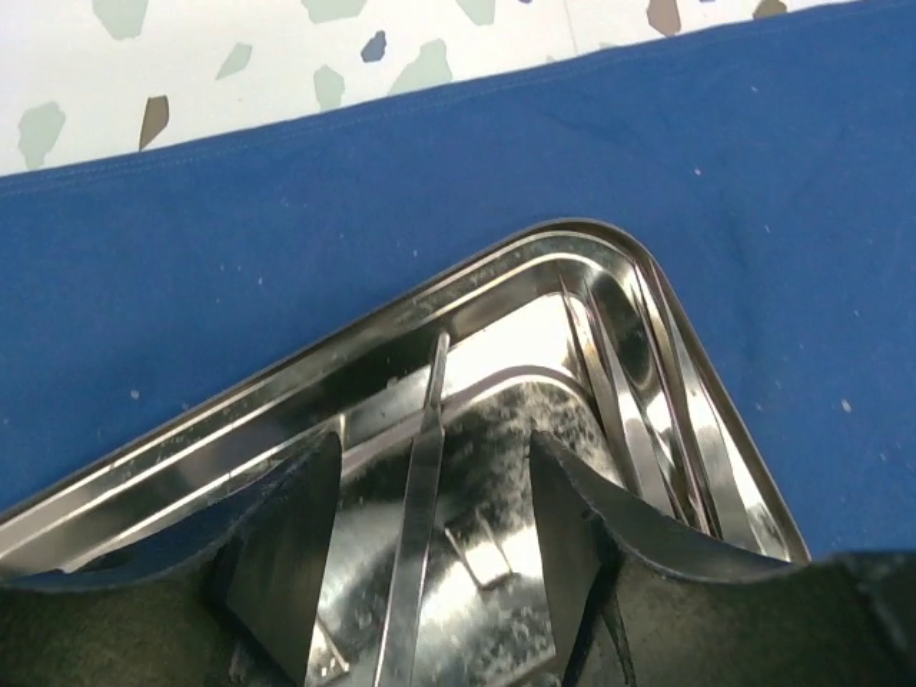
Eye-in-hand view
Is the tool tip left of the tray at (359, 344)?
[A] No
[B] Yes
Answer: A
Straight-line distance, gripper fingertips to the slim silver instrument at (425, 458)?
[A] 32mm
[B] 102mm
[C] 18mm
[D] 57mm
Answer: A
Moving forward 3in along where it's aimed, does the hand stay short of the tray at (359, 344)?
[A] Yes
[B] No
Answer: B
